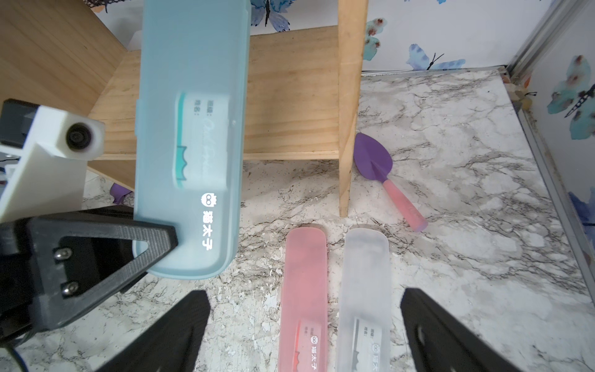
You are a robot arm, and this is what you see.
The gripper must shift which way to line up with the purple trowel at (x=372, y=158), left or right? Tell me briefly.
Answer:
With the gripper as reference, the purple trowel at (x=372, y=158) sits to the right.
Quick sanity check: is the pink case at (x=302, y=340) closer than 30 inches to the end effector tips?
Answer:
yes
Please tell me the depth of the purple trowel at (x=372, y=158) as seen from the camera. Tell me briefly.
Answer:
The depth of the purple trowel at (x=372, y=158) is 17.2 inches.
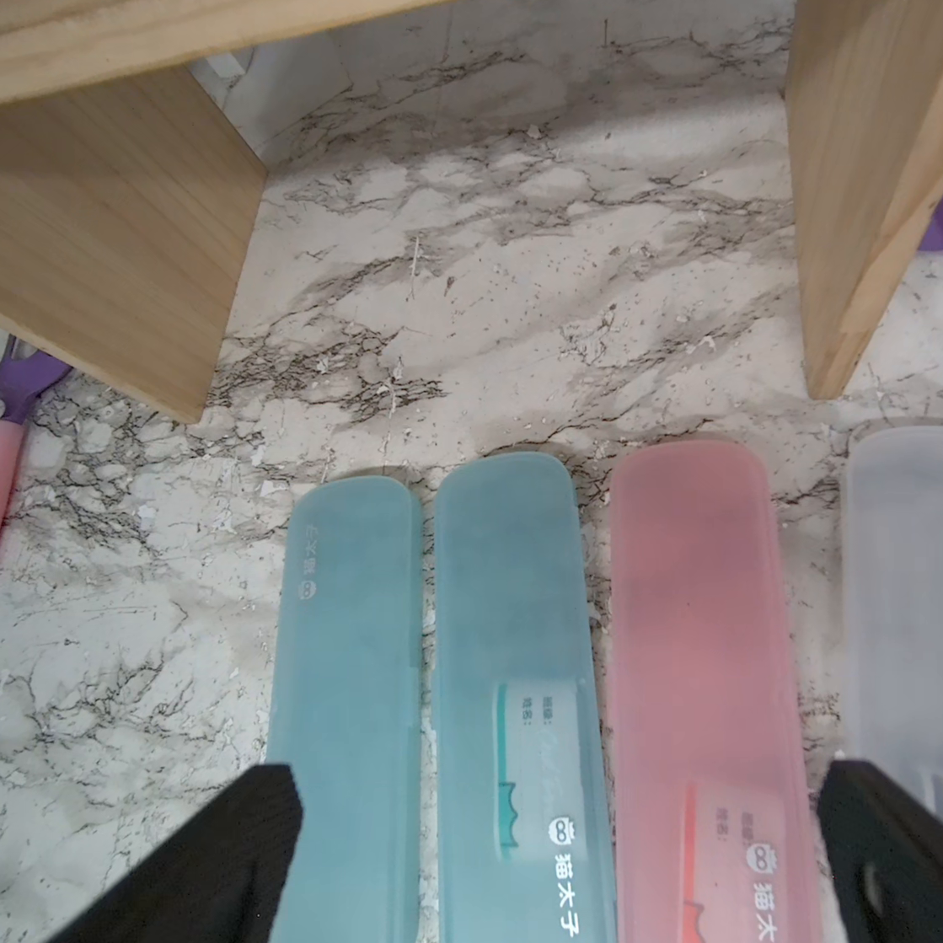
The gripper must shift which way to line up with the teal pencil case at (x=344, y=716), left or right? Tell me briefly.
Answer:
With the gripper as reference, the teal pencil case at (x=344, y=716) sits to the left.
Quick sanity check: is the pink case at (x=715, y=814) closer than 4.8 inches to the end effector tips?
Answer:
no
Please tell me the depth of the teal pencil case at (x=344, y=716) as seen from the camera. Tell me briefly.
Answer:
The depth of the teal pencil case at (x=344, y=716) is 10.9 inches.
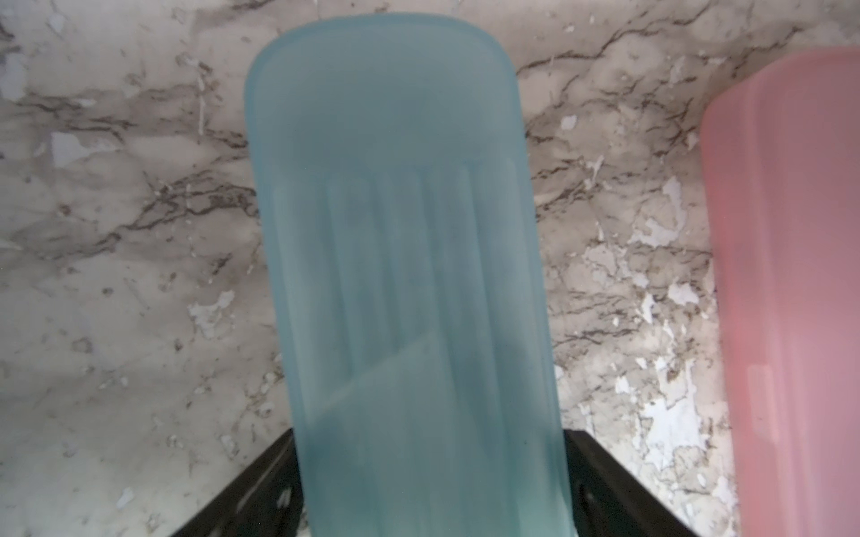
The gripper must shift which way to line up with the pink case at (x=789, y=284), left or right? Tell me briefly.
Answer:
With the gripper as reference, the pink case at (x=789, y=284) sits to the right.
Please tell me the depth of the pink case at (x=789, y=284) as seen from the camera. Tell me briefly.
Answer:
The depth of the pink case at (x=789, y=284) is 3.8 inches.
